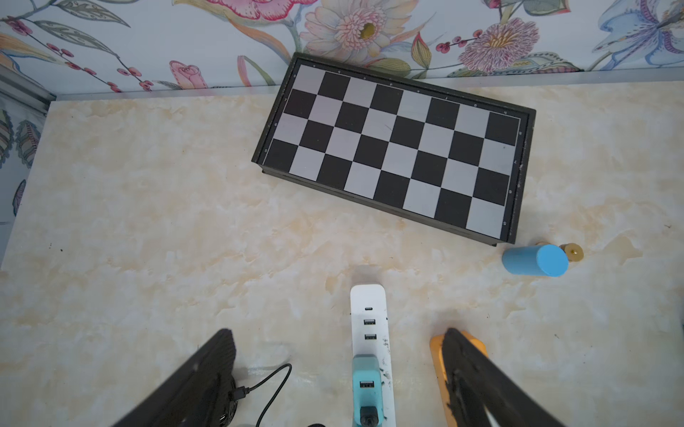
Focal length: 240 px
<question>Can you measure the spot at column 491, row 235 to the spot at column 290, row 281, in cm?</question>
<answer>That's roughly 23.8 cm.</answer>
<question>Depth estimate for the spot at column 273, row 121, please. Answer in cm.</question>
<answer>The depth is 31.0 cm.</answer>
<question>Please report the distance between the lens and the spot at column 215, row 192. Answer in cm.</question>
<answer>It's 33.6 cm away.</answer>
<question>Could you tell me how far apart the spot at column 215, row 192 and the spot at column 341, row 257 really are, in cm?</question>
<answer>I get 19.5 cm.</answer>
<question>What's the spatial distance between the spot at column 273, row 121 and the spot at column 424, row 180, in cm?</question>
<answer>Estimated: 20.1 cm.</answer>
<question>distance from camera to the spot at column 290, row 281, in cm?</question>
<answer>30.2 cm.</answer>
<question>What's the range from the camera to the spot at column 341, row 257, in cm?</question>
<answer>The spot at column 341, row 257 sits about 30.4 cm away.</answer>
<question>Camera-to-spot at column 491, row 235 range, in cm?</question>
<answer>26.1 cm, roughly.</answer>
